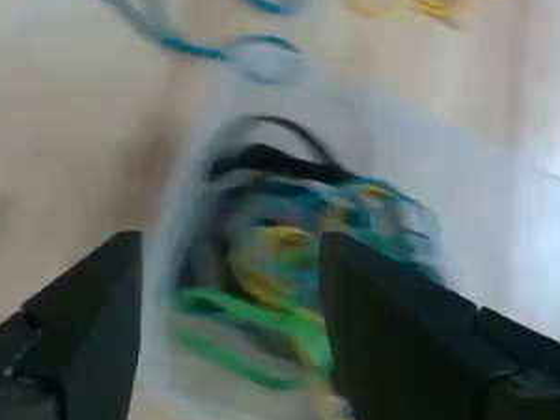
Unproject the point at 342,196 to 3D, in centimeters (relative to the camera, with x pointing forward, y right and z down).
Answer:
(27.5, 2.6, -0.6)

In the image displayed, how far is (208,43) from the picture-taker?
0.32 m

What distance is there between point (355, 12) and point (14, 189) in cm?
22.9

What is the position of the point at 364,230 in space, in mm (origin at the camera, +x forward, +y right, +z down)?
(278, 36, 9)

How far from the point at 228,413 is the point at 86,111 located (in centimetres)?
15.2

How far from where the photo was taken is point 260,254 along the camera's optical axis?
26.3 centimetres

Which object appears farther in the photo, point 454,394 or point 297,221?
point 297,221

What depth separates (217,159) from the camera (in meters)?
0.28

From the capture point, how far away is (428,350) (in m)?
0.08

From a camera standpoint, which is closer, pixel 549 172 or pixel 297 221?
pixel 297 221

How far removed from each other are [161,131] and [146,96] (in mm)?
20

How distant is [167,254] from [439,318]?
0.21 m

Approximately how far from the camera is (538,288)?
1.227 ft

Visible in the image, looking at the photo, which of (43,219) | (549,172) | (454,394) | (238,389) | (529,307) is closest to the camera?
(454,394)

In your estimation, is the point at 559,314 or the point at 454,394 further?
the point at 559,314

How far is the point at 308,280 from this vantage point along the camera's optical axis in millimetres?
266

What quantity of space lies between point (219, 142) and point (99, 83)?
6.6cm

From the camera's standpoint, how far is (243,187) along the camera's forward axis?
276 millimetres

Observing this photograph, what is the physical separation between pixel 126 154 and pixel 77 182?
0.03m

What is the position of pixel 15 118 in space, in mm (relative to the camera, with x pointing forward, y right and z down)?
(259, -120, -41)

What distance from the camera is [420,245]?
0.29 metres

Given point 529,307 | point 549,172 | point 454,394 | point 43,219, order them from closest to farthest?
point 454,394 < point 43,219 < point 529,307 < point 549,172

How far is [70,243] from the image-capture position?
257 millimetres
